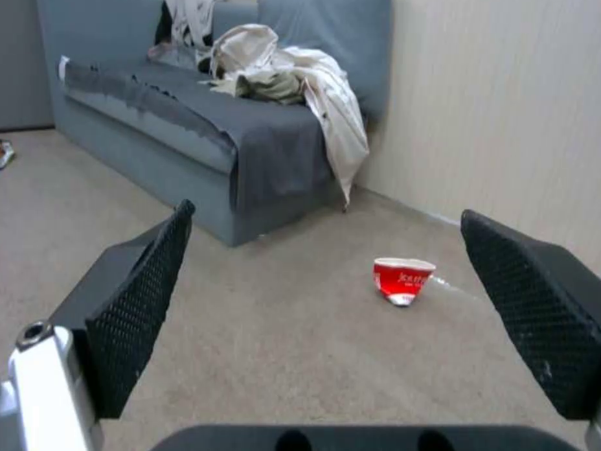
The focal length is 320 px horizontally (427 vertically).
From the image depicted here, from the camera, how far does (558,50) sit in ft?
3.13

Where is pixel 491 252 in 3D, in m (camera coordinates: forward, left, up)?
(0.119, -0.073, -0.008)

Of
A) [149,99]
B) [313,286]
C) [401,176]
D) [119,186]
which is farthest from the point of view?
[401,176]

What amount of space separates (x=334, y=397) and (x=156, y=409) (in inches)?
11.52

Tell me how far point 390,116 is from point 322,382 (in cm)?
96.3

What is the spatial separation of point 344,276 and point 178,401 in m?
0.49

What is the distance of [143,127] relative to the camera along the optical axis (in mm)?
1043

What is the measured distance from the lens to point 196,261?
842 millimetres

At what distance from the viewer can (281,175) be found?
912mm

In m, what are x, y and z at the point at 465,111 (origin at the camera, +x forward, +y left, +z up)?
(1.129, -0.597, 0.309)

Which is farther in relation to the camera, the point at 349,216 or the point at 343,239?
the point at 349,216

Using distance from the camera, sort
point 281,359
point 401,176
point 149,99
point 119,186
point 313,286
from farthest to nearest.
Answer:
1. point 401,176
2. point 119,186
3. point 149,99
4. point 313,286
5. point 281,359

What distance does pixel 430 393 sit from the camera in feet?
1.89

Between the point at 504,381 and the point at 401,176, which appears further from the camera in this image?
the point at 401,176

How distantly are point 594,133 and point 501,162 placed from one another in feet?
0.81

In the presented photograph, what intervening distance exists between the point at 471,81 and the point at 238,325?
1009 mm

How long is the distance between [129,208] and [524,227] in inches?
53.50

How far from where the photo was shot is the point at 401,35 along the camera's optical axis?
1211mm

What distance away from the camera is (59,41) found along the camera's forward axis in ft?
4.70

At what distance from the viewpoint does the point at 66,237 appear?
34.71 inches

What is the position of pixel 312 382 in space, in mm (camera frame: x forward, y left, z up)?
(572, -21, -215)

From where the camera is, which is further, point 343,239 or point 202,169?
point 343,239

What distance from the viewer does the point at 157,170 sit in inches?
42.61
